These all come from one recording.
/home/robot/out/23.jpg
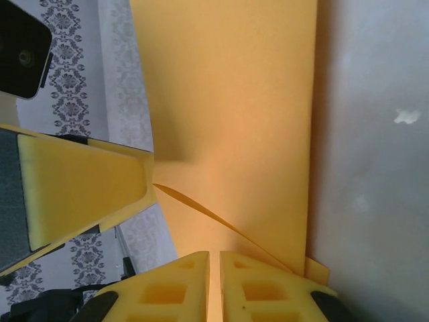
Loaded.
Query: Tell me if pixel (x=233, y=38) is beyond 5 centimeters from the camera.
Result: Yes
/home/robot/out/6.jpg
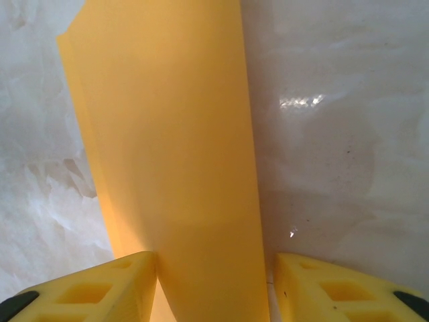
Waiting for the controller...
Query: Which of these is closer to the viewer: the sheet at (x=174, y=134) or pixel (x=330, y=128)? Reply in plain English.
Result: I'd say pixel (x=330, y=128).
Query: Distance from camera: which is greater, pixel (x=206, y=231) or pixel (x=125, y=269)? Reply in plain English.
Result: Pixel (x=206, y=231) is more distant.
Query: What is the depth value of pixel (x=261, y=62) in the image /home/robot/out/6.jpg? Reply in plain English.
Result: I'd say 7.6 centimeters.
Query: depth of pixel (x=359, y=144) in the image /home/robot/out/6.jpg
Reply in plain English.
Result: The camera is 7.0 centimeters from pixel (x=359, y=144) in the image /home/robot/out/6.jpg.
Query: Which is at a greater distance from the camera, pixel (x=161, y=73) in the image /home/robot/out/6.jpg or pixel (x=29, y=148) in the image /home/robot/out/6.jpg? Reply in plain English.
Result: I'd go with pixel (x=29, y=148) in the image /home/robot/out/6.jpg.
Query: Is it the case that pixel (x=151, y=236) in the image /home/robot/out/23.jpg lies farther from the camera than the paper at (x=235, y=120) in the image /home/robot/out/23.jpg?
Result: Yes
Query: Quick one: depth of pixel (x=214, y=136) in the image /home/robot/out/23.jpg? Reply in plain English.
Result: I'd estimate 10.0 centimeters.
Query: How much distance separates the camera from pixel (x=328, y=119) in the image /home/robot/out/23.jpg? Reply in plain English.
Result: Roughly 6.3 centimeters from the viewpoint.
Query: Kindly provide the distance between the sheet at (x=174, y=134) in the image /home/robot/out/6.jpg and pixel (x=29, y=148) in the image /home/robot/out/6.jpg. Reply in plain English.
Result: Looks like 10.3 centimeters.
